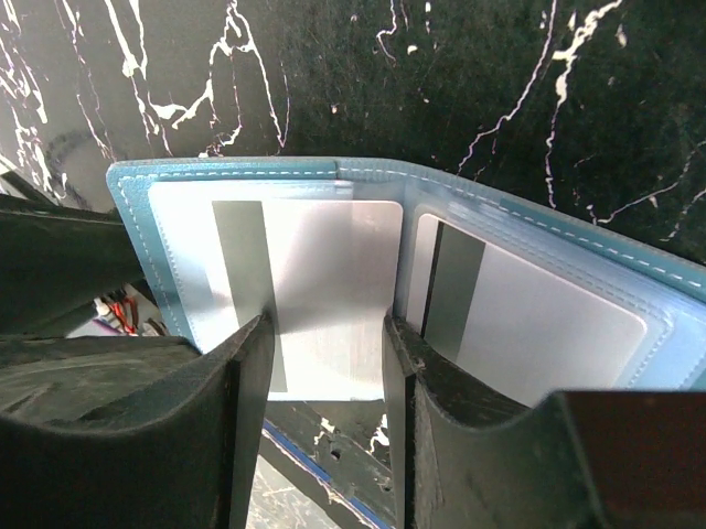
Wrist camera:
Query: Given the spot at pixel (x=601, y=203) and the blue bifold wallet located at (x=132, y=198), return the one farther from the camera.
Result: The blue bifold wallet located at (x=132, y=198).
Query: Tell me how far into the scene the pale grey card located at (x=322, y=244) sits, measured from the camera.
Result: Approximately 134 mm.
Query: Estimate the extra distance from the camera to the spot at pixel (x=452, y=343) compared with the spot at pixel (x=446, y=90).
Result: Approximately 35 mm.
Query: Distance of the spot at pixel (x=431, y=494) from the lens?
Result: Approximately 68 mm.
